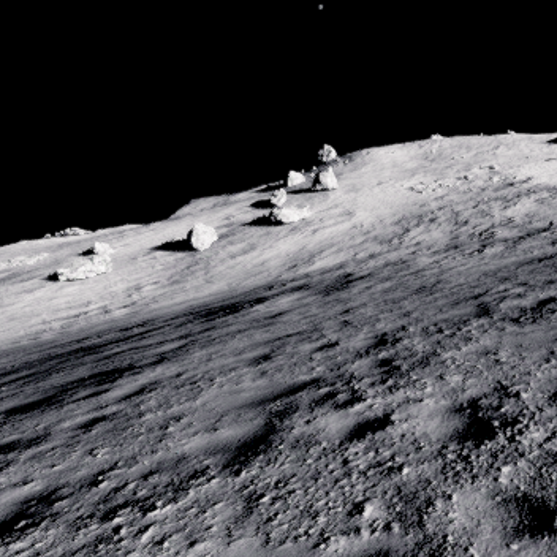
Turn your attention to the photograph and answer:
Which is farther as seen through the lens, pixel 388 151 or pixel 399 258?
pixel 388 151

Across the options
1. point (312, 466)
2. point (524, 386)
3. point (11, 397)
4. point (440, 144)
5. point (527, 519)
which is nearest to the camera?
point (527, 519)

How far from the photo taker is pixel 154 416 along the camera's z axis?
7.03 m

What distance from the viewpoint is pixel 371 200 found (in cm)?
4673

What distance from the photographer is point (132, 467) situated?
17.6 ft

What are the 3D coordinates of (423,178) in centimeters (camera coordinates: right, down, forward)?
(1565, -1099, 5304)

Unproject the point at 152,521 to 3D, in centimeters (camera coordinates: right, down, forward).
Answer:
(-95, 181, 415)

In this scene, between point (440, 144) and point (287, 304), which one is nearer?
point (287, 304)

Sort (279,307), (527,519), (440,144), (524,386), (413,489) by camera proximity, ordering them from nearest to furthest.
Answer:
(527,519)
(413,489)
(524,386)
(279,307)
(440,144)

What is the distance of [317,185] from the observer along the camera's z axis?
5301 cm

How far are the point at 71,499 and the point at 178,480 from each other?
98 cm

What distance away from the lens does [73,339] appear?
2080cm

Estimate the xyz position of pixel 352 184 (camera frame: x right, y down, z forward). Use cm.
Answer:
(823, -1065, 5503)

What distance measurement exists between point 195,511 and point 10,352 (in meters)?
20.0

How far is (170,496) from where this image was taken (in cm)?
452

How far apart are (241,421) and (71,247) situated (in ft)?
161

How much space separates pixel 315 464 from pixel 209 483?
921 millimetres

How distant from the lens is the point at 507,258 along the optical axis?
1672cm

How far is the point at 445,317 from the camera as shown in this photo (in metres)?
9.60

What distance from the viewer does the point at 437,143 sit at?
74154 mm

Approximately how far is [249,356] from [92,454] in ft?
13.3

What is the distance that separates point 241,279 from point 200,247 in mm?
10746

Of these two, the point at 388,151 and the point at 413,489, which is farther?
the point at 388,151
